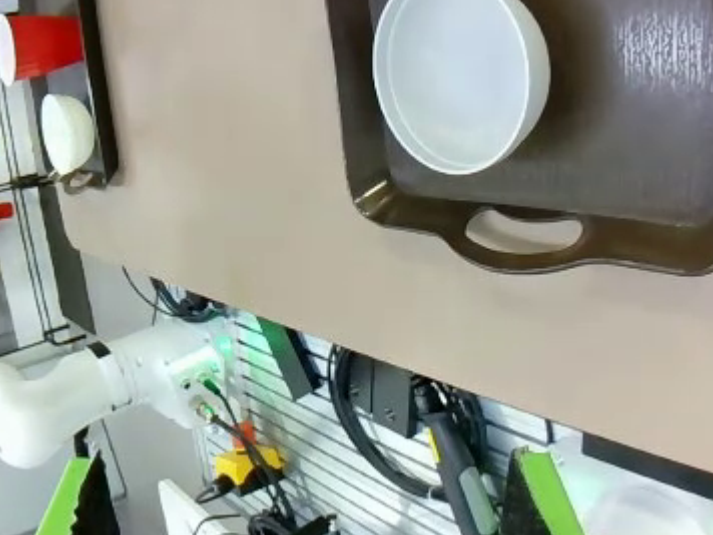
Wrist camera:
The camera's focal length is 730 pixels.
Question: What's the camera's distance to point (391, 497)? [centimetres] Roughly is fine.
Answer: 90

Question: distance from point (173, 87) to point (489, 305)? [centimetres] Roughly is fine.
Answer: 44

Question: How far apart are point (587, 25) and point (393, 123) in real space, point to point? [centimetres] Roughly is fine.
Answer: 13

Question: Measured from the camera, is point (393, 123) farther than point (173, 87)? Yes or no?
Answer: no

